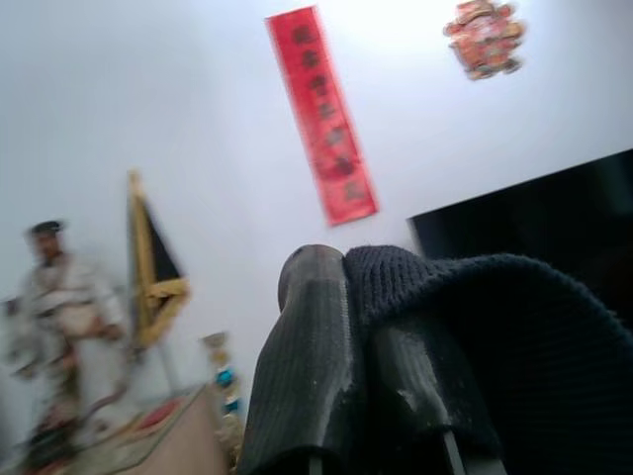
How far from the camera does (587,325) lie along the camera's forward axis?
0.208 ft

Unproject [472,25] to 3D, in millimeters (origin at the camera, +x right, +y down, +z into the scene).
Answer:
(539, -756, 1423)

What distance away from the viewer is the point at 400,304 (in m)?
0.061

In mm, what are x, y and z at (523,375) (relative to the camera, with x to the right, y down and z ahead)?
(34, 24, 68)

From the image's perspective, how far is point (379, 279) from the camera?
67mm

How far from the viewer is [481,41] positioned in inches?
55.87

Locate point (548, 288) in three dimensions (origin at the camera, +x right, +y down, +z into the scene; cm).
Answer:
(3.6, 0.8, 6.4)

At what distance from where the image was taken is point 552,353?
0.066 meters

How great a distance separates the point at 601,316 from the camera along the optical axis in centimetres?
6.3

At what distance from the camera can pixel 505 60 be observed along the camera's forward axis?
1.418 m

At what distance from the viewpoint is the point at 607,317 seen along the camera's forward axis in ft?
0.206

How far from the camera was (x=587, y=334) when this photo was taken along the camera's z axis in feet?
0.208
